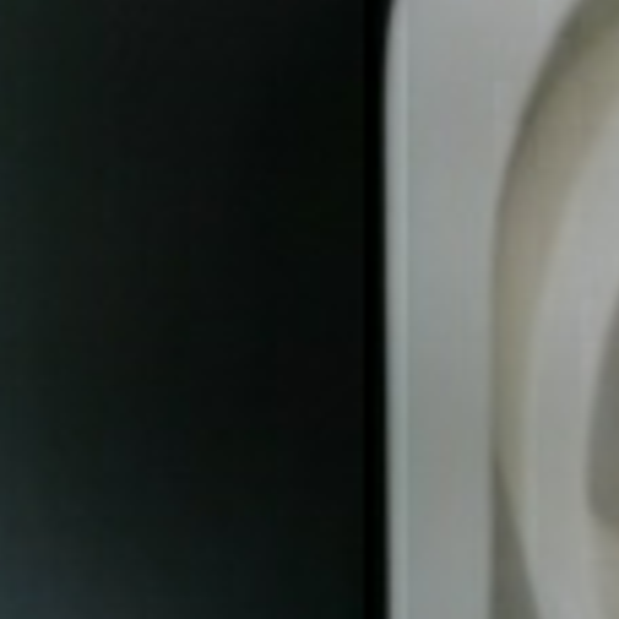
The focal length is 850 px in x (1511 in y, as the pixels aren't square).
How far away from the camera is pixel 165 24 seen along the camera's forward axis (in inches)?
3.57

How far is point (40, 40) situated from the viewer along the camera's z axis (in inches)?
3.65

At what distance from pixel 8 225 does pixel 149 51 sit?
0.019 meters

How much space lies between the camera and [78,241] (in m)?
0.094

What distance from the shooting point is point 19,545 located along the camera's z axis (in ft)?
0.322

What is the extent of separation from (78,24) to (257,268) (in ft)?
0.075

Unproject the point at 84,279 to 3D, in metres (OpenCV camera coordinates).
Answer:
(-0.024, -0.002, 0.094)

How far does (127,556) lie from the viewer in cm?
9.7

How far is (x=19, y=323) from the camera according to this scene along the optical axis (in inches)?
3.77

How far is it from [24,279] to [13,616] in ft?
0.072

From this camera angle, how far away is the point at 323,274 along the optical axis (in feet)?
0.300

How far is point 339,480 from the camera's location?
0.306 feet

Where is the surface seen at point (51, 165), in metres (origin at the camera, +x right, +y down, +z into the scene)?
(-0.027, -0.008, 0.094)

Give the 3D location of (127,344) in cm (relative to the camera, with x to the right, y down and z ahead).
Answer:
(-2.0, 0.2, 9.4)

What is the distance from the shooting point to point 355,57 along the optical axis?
0.089 m
